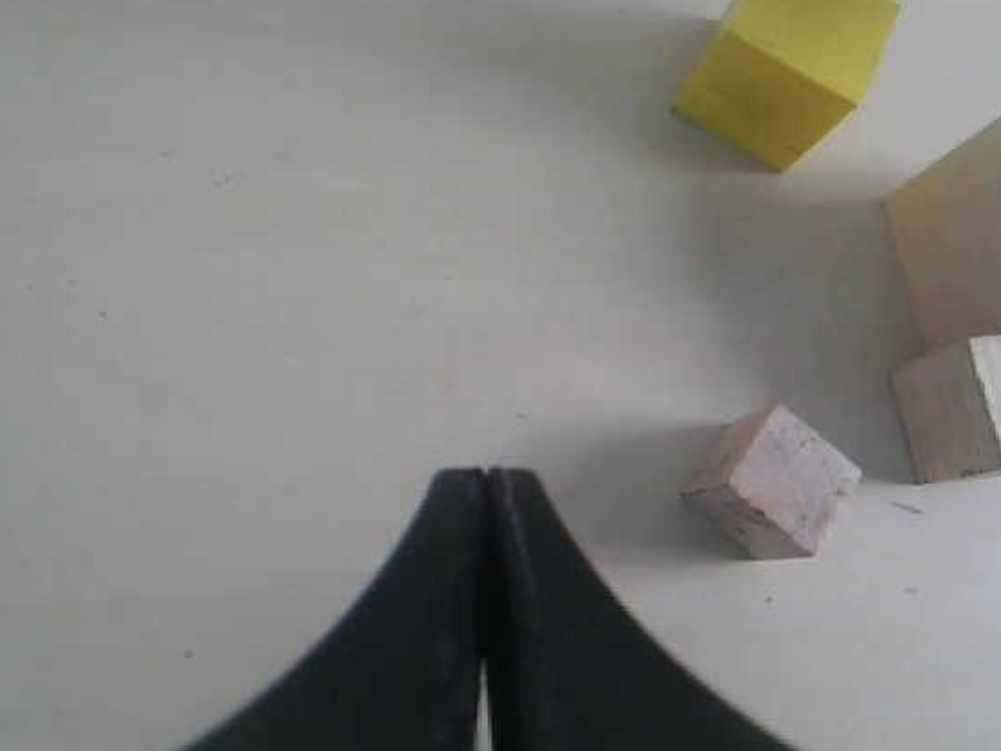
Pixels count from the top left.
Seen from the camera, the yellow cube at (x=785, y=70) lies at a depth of 361 mm.
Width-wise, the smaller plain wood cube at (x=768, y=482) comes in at 51 mm.
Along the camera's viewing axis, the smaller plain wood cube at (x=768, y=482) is 321 mm out.
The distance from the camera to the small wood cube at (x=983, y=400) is 339 mm.
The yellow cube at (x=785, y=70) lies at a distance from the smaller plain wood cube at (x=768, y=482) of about 164 mm.
